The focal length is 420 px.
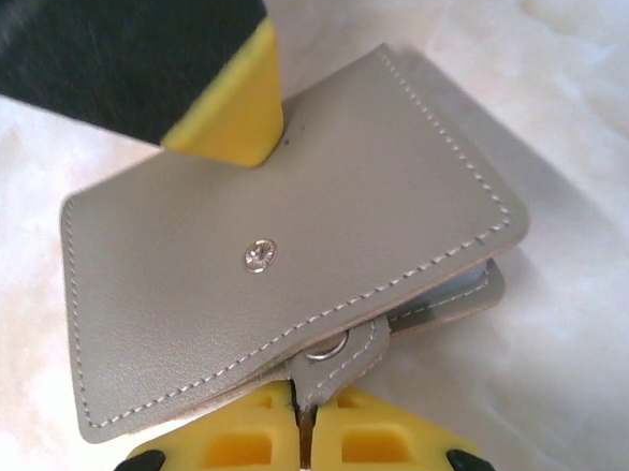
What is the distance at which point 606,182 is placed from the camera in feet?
0.352

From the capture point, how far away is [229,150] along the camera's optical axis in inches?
3.95

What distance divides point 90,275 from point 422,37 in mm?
121

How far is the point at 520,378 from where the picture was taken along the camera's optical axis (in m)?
0.100

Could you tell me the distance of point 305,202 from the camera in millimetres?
100

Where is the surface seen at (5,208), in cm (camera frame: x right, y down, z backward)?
(-11.9, -1.0, -15.9)

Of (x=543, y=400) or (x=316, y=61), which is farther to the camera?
(x=316, y=61)

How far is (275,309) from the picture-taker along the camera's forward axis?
9.0 centimetres

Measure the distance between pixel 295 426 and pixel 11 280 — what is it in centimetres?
13.4

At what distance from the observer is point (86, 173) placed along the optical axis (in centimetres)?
15.3

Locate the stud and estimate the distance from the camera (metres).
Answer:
(260, 255), 0.098 metres

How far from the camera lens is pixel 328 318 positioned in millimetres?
84

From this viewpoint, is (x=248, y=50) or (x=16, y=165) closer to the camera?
(x=248, y=50)

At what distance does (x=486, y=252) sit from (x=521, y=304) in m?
0.035

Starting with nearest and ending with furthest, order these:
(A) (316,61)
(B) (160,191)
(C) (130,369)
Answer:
(C) (130,369) < (B) (160,191) < (A) (316,61)

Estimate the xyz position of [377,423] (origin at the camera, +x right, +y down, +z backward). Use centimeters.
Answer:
(1.1, 3.2, -7.0)

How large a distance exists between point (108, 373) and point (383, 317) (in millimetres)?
67

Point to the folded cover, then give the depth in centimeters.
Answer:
[284,231], 9.9 centimeters

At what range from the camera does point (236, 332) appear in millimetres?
91
